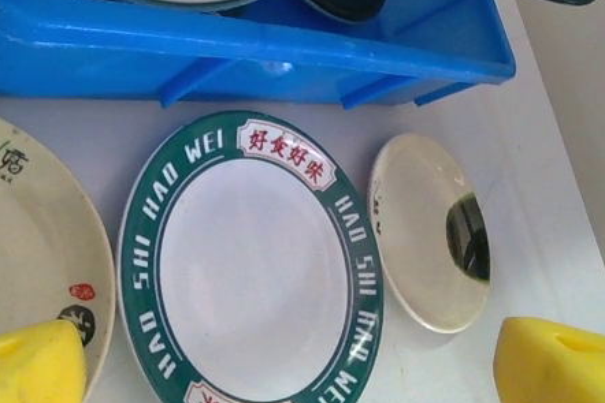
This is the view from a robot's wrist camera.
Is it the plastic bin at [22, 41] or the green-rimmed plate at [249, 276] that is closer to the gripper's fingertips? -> plastic bin
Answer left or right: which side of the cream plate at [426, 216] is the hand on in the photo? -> left
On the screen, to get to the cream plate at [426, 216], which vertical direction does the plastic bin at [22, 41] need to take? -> down
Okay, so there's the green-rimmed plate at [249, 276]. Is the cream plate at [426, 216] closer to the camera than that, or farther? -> farther
